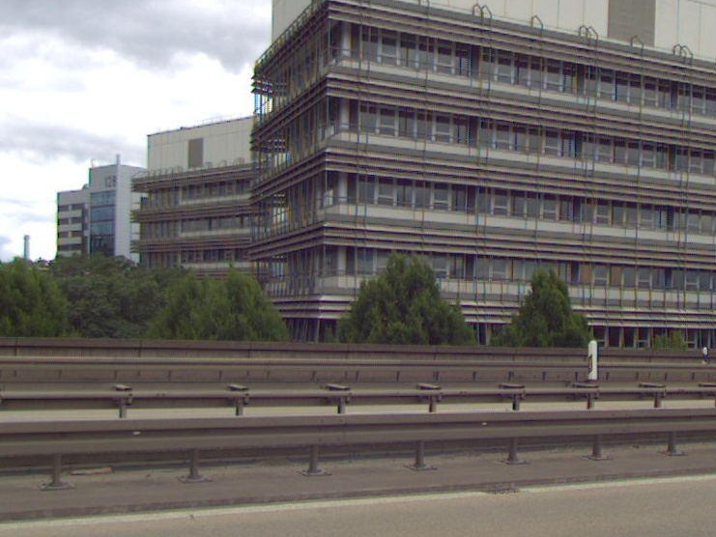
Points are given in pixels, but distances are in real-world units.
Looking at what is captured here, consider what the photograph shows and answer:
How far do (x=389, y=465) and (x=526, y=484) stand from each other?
1522 millimetres

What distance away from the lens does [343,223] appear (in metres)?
59.0

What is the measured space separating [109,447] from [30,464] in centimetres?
79

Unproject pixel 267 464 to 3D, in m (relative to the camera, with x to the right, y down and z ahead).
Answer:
(-0.97, 2.03, 10.22)

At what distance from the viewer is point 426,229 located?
60.0 metres

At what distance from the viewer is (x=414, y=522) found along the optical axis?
7623 millimetres

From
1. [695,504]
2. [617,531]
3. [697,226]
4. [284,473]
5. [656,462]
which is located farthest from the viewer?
[697,226]

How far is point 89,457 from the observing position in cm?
972

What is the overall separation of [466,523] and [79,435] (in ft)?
11.9

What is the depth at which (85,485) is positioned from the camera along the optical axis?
880 centimetres

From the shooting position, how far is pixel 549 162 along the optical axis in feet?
210

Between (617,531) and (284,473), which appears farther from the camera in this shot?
(284,473)

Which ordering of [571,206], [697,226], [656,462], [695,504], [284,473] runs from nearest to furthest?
[695,504] < [284,473] < [656,462] < [571,206] < [697,226]

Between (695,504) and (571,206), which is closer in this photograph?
(695,504)

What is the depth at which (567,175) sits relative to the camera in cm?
6452

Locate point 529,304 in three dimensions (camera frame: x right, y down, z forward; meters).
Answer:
(7.91, 1.61, 43.44)

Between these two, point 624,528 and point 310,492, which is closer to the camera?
point 624,528

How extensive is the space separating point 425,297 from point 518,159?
2685 centimetres

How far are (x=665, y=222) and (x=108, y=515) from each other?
6669 centimetres

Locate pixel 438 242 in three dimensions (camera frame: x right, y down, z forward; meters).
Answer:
(5.12, -1.54, 59.89)

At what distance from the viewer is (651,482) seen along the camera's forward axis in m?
9.97

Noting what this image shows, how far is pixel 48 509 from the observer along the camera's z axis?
8.06m

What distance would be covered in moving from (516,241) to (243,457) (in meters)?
58.1
